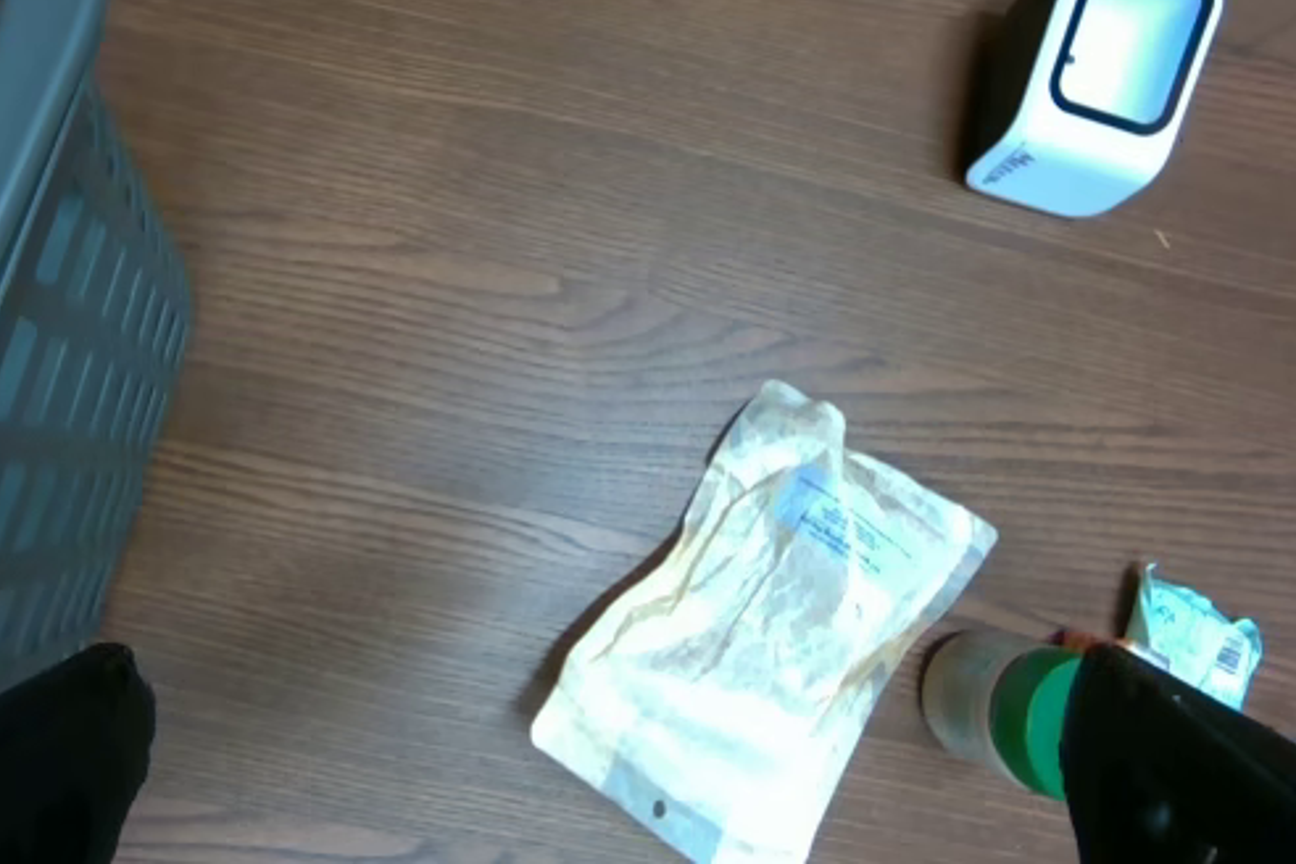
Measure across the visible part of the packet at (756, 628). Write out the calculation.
Real size ~ 12.3 cm
Endpoints: (663, 562), (871, 710)
Size in the image = sqrt((871 - 663)**2 + (710 - 562)**2) = 255 px
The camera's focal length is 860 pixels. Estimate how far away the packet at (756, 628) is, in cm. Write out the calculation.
Depth = focal length * real size / size in the image = 860 * 12.3 / 255 = 41.5 cm
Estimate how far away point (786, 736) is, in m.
0.409
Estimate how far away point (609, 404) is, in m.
0.450
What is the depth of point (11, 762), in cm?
7.5
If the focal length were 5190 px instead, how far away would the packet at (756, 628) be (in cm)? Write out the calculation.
Depth = focal length * real size / size in the image = 5190 * 12.3 / 255 = 250.3 cm
